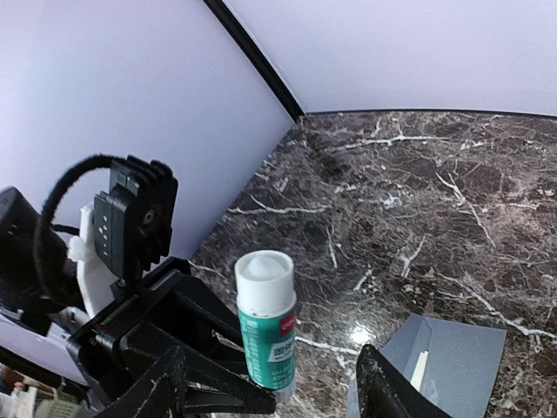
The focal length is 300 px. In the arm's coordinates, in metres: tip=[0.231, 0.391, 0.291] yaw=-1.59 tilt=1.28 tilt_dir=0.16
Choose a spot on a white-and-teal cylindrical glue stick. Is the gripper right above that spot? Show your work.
White-and-teal cylindrical glue stick: pixel (264, 273)
Where the gripper would land: (401, 408)
Error right in the image ≈ 0.003 m
Error up in the image ≈ 0.029 m
Image right, in the arm's axes = (cos(yaw), sin(yaw)) = (cos(-1.59), sin(-1.59)) = (-0.019, -1.000)
Image up, in the arm's axes = (-sin(yaw), cos(yaw)) = (1.000, -0.019)
Move = error right × image right + error up × image up = 0.003 × (-0.019, -1.000) + 0.029 × (1.000, -0.019) = (0.029, -0.004) m
New position = tip + move = (0.231, 0.391) + (0.029, -0.004) = (0.260, 0.387) m
Distance to move = √(0.029² + (-0.004)²) = 0.029 m
Lined up (within 0.02 m)? 0.029 ≥ 0.02, so no
